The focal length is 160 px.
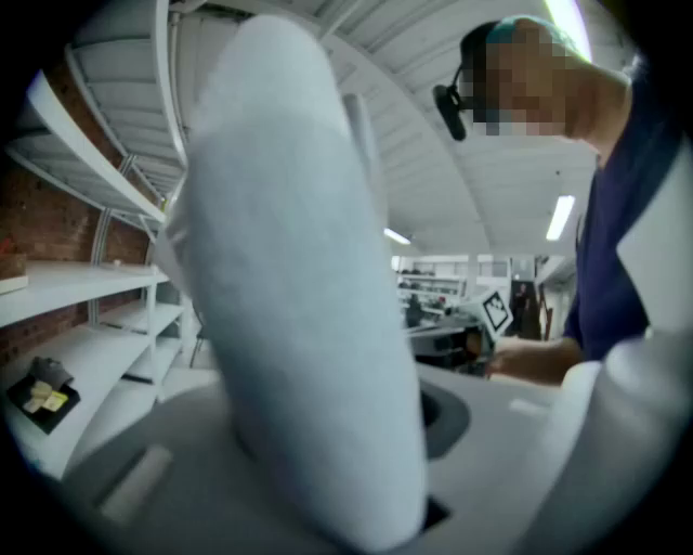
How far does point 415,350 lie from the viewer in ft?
0.665

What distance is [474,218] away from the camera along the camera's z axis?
230.7 cm

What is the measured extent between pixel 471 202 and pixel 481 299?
8.758ft

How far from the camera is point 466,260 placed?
11.892 feet

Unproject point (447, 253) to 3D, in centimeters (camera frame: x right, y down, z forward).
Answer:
(286.6, -69.2, 422.2)

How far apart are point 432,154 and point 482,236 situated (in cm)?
232.2

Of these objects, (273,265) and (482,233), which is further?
(482,233)

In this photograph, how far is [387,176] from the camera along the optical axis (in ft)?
6.775

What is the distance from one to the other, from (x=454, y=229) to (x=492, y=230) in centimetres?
78.8

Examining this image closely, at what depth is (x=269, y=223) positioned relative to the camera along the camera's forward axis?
0.055 m

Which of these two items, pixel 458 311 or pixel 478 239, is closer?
pixel 458 311

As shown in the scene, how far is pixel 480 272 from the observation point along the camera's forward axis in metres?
3.375

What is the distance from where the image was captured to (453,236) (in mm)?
3234

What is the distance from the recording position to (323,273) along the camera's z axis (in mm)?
56

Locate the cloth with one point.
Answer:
(291, 324)

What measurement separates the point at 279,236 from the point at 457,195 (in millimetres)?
2762

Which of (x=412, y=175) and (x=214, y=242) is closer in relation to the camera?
(x=214, y=242)

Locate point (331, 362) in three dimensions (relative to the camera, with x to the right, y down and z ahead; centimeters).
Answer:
(-0.6, 3.1, 5.5)
